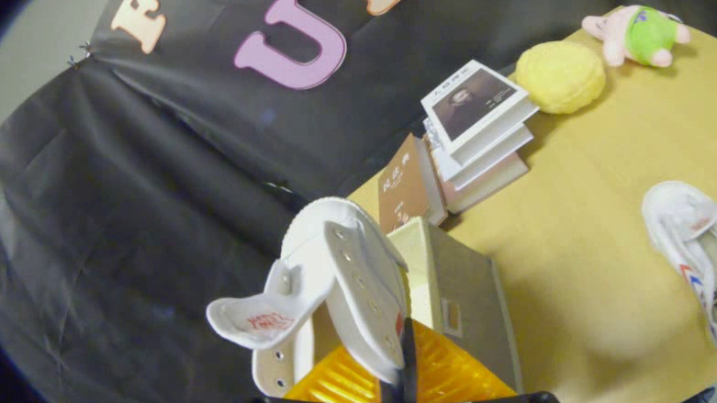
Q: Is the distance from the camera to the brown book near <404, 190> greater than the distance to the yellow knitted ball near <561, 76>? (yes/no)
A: Yes
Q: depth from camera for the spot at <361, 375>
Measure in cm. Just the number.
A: 9
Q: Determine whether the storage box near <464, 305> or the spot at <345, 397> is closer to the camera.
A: spot at <345, 397>
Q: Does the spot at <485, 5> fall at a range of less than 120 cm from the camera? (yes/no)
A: Yes
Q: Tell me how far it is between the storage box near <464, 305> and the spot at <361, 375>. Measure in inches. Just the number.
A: 9
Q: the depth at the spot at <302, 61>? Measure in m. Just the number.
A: 0.82
